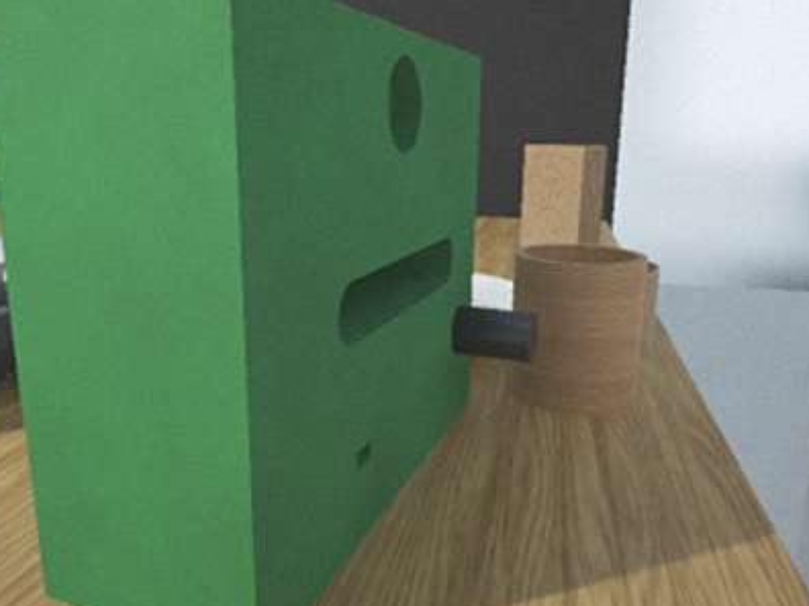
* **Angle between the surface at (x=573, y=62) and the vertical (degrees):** 0
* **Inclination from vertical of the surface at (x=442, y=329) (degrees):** 1
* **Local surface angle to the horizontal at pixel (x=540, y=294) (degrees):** 90
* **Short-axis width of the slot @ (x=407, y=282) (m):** 0.02
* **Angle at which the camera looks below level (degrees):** 14
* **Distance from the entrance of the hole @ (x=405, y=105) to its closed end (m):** 0.01
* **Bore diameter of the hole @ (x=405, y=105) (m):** 0.03
